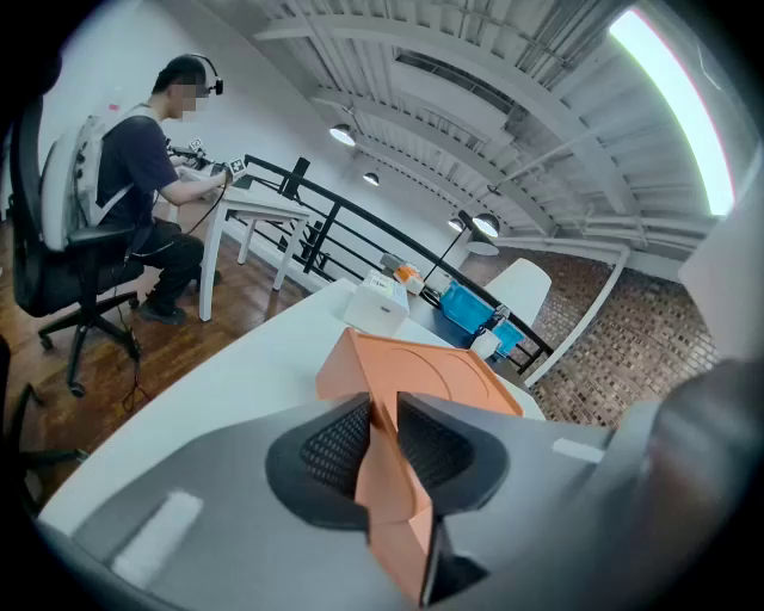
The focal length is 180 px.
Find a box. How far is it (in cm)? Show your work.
Pixel: (377, 308)
Edge pixels: (355, 293), (405, 319)
Apparent size = √((405 - 355)² + (319 - 293)²) = 56 px
True size ≈ 9.2 cm
Distance = focal length × true size / apparent size = 180 × 9.2 / 56 = 29.6 cm
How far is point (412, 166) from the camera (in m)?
3.575
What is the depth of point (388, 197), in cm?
433.3
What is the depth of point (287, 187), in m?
2.236
